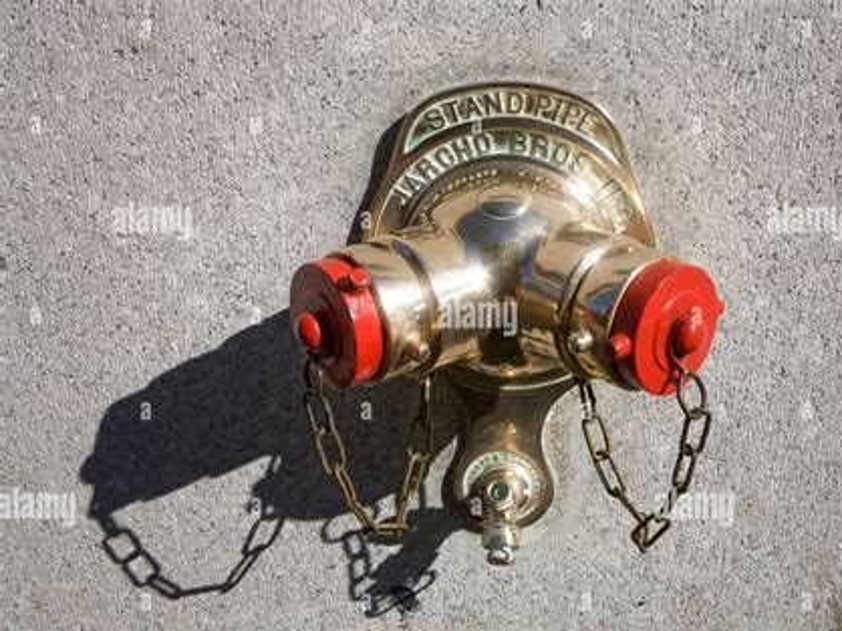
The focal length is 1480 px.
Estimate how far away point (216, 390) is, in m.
1.286
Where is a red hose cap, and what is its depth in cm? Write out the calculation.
Pixel: (665, 323)
Endpoints: (639, 386), (689, 267)
Apparent size = √((689 − 639)² + (386 − 267)²) = 129 px
Physical size ≈ 9.2 cm
Depth = focal length × physical size ÷ apparent size = 1480 × 9.2 ÷ 129 = 105.6 cm
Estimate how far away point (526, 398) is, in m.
1.252
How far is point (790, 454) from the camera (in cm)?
127.9
